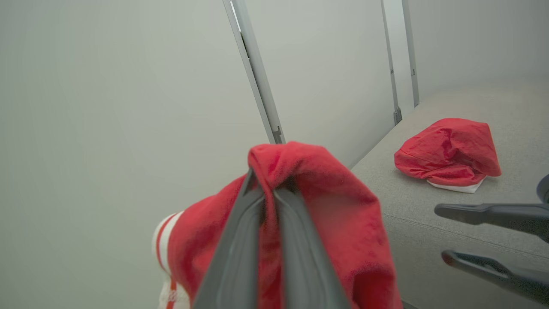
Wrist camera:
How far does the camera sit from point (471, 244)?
approximately 335mm

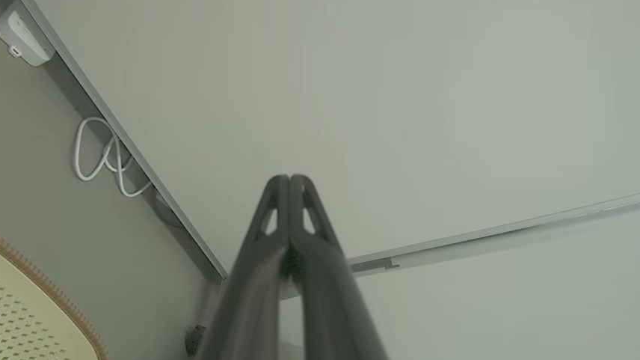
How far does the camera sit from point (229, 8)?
approximately 572mm

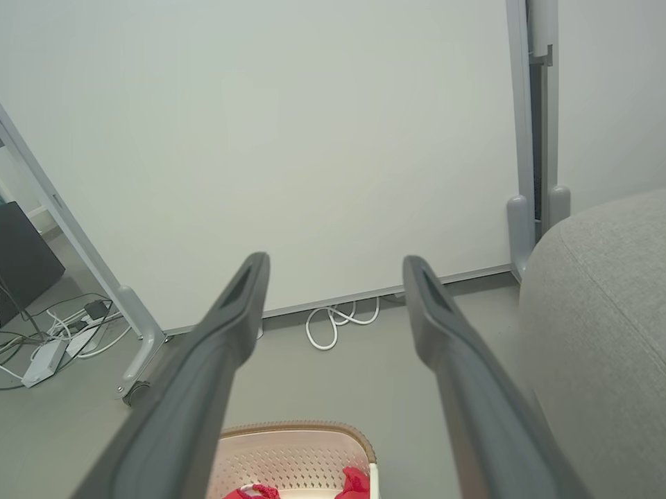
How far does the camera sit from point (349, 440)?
approximately 454mm

